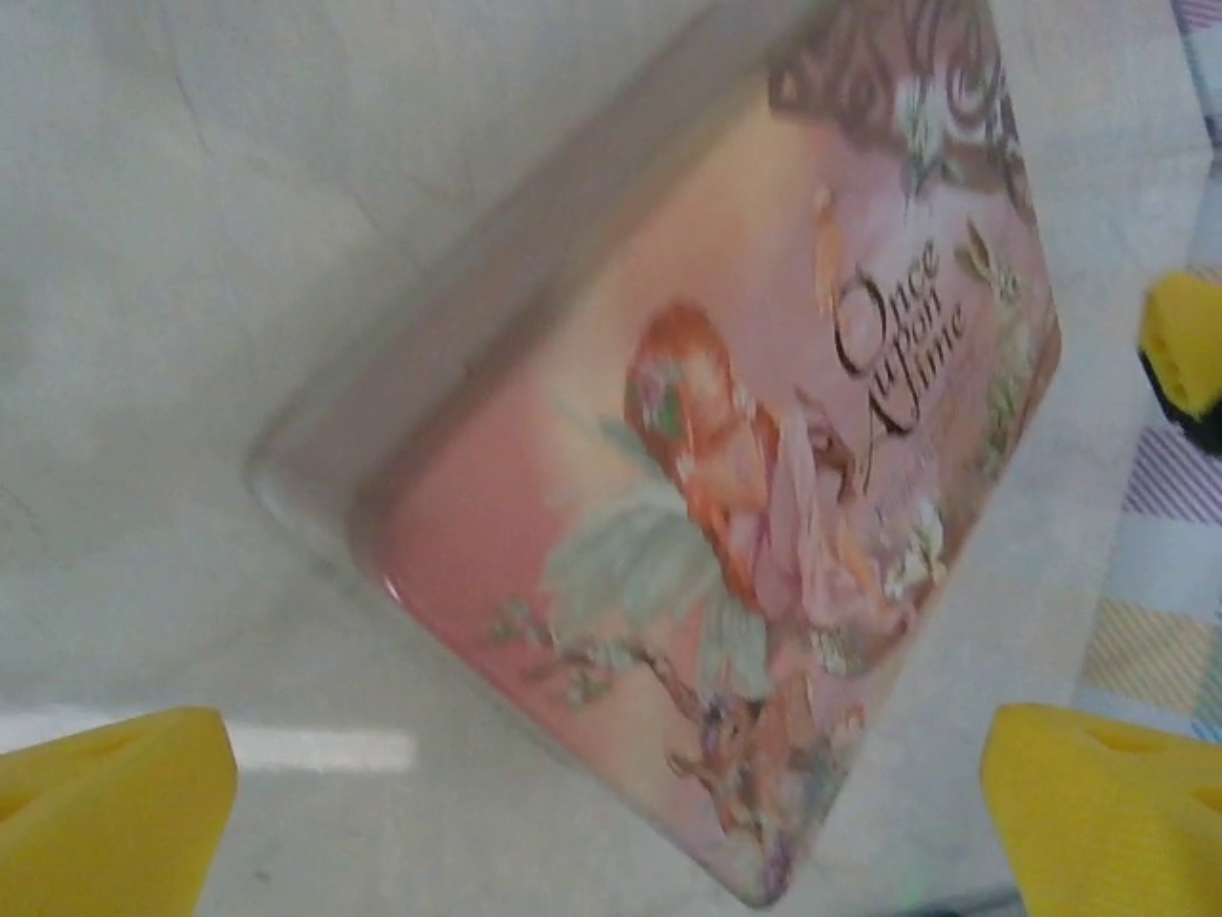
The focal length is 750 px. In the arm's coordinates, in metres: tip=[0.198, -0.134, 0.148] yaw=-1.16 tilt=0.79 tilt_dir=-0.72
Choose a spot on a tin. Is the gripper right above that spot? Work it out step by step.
Tin: at (745, 478)
Spot straight below the gripper: (412, 636)
Error right in the picture ≈ 0.085 m
Error up in the picture ≈ 0.018 m
Picture right, in the arm's axes = (cos(yaw), sin(yaw)) = (cos(-1.16), sin(-1.16)) = (0.399, -0.917)
Picture up, in the arm's axes = (-sin(yaw), cos(yaw)) = (0.917, 0.399)
Move = error right × picture right + error up × picture up = 0.085 × (0.399, -0.917) + 0.018 × (0.917, 0.399) = (0.050, -0.071) m
New position = tip + move = (0.198, -0.134) + (0.050, -0.071) = (0.248, -0.205) m
Length of the move = √(0.050² + (-0.071)²) = 0.087 m
Lined up (within 0.02 m)? 0.087 ≥ 0.02, so no
